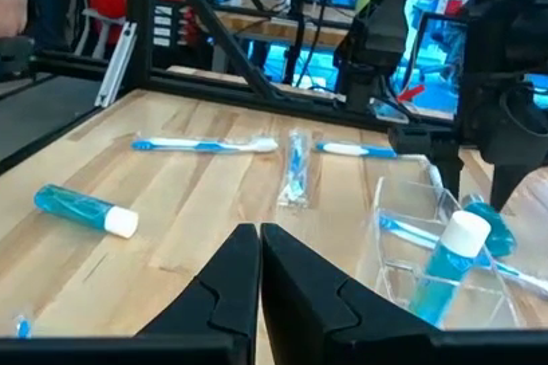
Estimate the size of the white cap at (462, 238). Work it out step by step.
Real span: about 2.4 cm
Edges: (455, 253), (475, 215)
Span in pixels = sqrt((475 - 455)^2 + (253 - 215)^2) = 43 px
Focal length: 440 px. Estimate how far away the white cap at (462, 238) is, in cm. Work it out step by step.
Distance from the camera = focal length * real span / span in pixels = 440 * 2.4 / 43 = 24.6 cm
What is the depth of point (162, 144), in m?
0.536
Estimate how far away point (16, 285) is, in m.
0.309
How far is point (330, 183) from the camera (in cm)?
50.5
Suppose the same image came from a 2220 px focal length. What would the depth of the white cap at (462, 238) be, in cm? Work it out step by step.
Distance from the camera = focal length * real span / span in pixels = 2220 * 2.4 / 43 = 123.9 cm
